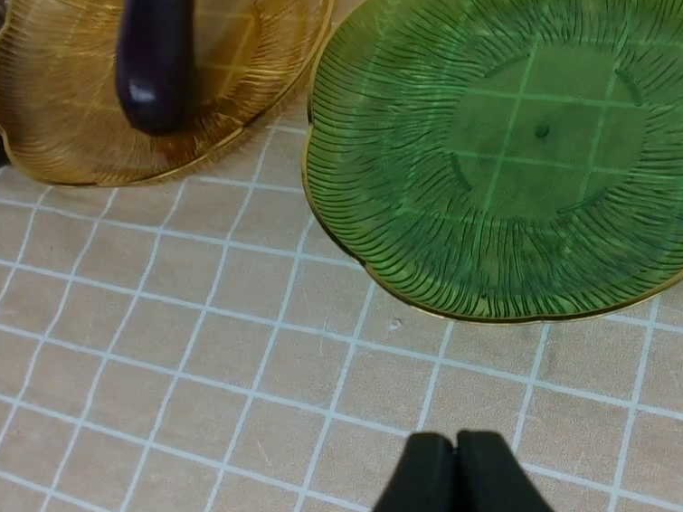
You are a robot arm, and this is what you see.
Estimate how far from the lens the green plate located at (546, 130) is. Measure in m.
0.422m.
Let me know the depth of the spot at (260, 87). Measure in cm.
About 49.4cm from the camera.
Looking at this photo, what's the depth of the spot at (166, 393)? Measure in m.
About 0.451m.
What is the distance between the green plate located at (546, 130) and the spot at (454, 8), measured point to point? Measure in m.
Approximately 0.090m.
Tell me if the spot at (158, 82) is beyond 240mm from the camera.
yep
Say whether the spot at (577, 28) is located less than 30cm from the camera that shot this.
nope
